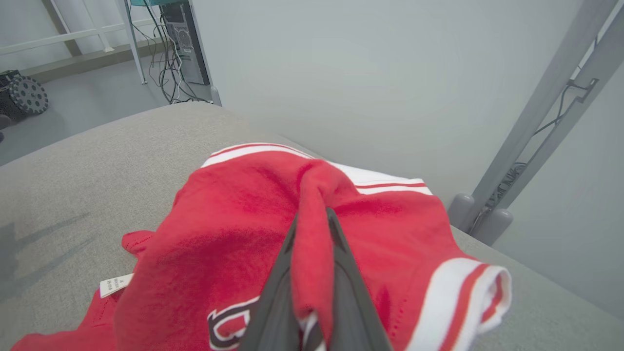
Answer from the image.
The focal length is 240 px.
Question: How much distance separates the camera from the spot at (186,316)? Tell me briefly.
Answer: Its depth is about 4.1 inches.

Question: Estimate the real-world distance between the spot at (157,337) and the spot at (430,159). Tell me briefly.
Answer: Estimated: 21.9 inches.

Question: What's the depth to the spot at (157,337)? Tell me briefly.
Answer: The depth is 4.0 inches.

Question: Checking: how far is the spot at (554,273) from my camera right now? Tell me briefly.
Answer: It's roughly 18.5 inches from the lens.

